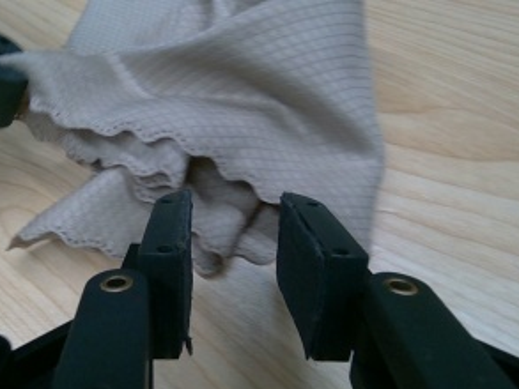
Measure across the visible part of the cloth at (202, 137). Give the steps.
Physical size ≈ 11.0 cm
Endpoints: (39, 137), (381, 137)
Size in the image = 381 − 39 = 342 px
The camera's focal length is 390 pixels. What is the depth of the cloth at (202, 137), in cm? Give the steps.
Depth = focal length × physical size / size in the image = 390 × 11.0 / 342 = 12.5 cm
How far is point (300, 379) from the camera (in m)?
0.101
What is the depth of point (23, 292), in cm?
12.2
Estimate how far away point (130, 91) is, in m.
0.126
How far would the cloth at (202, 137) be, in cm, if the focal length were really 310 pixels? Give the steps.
Depth = focal length × physical size / size in the image = 310 × 11.0 / 342 = 10.0 cm
